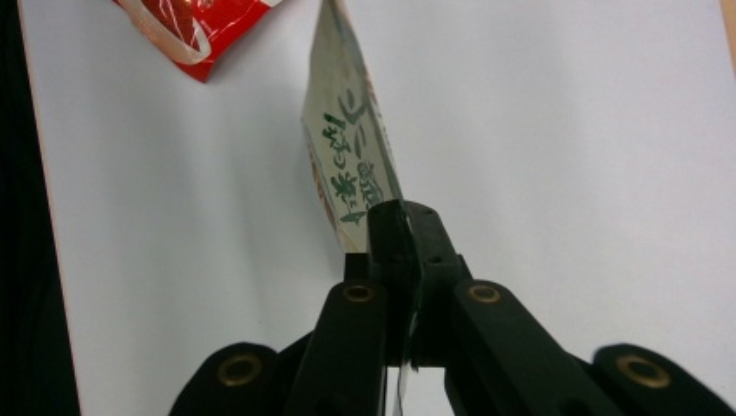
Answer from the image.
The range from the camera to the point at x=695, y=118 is 0.299 meters.
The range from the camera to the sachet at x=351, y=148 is 0.146 meters.
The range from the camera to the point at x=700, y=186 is 0.296 meters.
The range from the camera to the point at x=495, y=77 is 0.267 meters.
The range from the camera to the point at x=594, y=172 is 0.278 meters.
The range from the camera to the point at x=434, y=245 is 0.085 meters.
